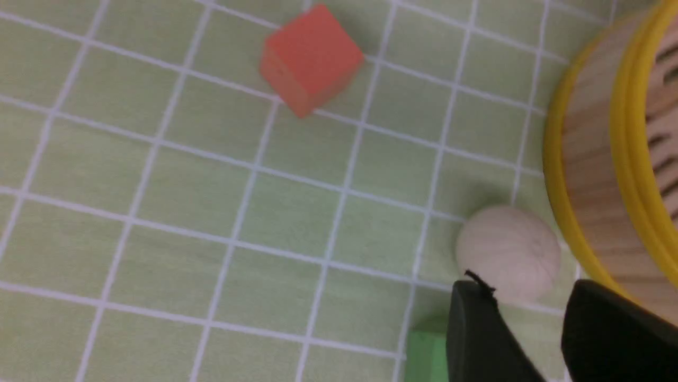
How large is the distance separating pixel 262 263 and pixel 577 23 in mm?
261

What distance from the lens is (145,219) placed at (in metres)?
0.227

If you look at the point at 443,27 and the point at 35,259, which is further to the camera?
the point at 443,27

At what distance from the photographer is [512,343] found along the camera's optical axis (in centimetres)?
8.5

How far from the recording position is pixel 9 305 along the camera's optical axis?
0.209 m

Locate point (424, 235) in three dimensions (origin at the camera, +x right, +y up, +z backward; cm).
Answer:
(4.5, -2.1, -26.0)

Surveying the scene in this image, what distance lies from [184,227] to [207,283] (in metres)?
0.029

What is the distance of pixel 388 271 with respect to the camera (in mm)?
251

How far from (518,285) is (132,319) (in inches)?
7.09

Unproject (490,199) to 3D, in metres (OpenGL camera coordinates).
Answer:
(0.085, -0.001, -0.274)

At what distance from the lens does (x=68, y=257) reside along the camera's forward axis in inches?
8.55

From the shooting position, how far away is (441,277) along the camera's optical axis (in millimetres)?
257

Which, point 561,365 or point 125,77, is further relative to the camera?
point 561,365

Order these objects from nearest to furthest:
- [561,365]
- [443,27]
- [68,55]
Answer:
[68,55] < [561,365] < [443,27]

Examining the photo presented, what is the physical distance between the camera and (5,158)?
0.218 m

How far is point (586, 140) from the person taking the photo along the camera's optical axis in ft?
0.837

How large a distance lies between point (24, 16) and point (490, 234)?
0.251 m

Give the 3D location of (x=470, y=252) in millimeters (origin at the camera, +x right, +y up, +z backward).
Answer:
(64, -28, -239)

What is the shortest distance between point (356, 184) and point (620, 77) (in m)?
0.145

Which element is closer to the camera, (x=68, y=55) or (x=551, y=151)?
(x=68, y=55)

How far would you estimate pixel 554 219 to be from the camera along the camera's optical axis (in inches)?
11.06

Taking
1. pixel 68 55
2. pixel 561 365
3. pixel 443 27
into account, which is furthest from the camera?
pixel 443 27
